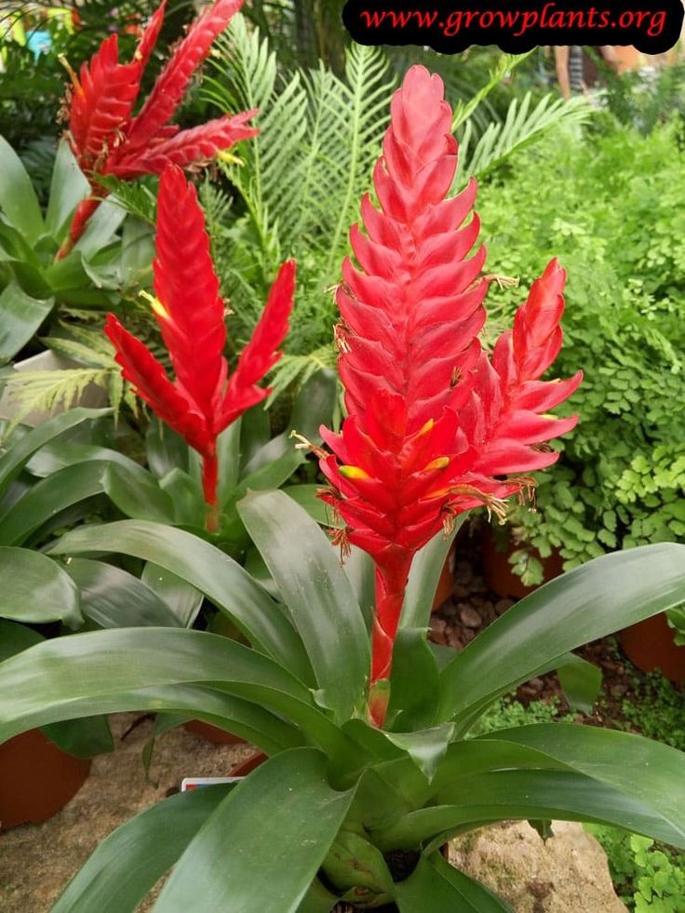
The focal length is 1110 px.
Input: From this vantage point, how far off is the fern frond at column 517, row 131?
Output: The camera is 125.0 centimetres from the fern frond at column 517, row 131.
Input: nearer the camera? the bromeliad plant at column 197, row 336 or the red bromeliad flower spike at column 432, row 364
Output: Closer: the red bromeliad flower spike
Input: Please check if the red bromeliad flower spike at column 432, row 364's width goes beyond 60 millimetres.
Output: yes
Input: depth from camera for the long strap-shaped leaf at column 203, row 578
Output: It's about 81.2 centimetres away.
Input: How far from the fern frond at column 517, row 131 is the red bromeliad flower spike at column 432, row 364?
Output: Approximately 68.5 centimetres.
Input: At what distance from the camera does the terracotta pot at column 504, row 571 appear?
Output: It's roughly 133.8 centimetres from the lens.
